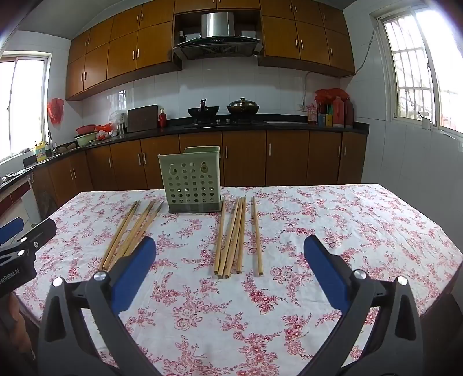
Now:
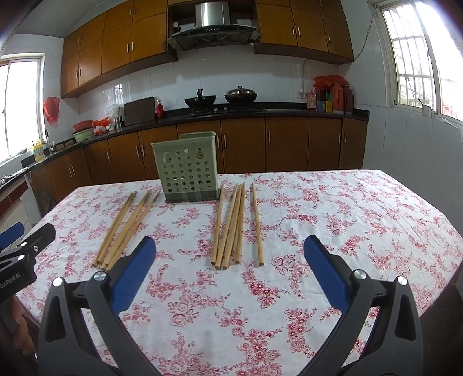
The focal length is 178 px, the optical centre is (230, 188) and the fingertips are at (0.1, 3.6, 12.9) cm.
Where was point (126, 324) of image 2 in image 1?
[132, 327]
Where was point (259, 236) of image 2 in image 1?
[259, 247]
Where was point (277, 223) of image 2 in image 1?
[276, 235]
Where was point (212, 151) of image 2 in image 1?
[216, 165]
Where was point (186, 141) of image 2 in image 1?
[191, 154]
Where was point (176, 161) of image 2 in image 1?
[181, 173]
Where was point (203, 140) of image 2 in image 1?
[208, 154]
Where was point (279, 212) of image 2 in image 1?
[278, 225]
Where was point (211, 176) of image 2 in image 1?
[214, 189]
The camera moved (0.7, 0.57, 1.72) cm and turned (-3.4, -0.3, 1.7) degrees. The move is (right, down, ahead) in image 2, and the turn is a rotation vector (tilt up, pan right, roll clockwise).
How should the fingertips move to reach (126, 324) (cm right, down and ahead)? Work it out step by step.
Match in image 1: (132, 327)
Lens distortion: too large to triangulate
Estimated depth ≈ 13.6 cm
Right of the camera ≈ -12.3 cm
Down from the camera ≈ 16.0 cm
From the fingertips = (right, down, depth) − fingertips = (-12.3, 16.0, 13.6) − (0.1, 3.6, 12.9) = (-12.4, 12.4, 0.7) cm
Is that point where the fingertips would close? no
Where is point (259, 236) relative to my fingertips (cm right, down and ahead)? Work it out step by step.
Match in image 1: (259, 247)
Lens distortion: small
Corrected for the turn = (259, 247) rotated by (3.4, 0.3, -1.7) degrees = (261, 235)
Disparity in x = 261 − 259 = 2 px, too small to triangulate
Estimated depth ≈ 27.3 cm
Right of the camera ≈ 4.6 cm
Down from the camera ≈ 7.5 cm
From the fingertips = (right, down, depth) − fingertips = (4.6, 7.5, 27.3) − (0.1, 3.6, 12.9) = (4.5, 3.9, 14.4) cm
Is that point where the fingertips would close? no
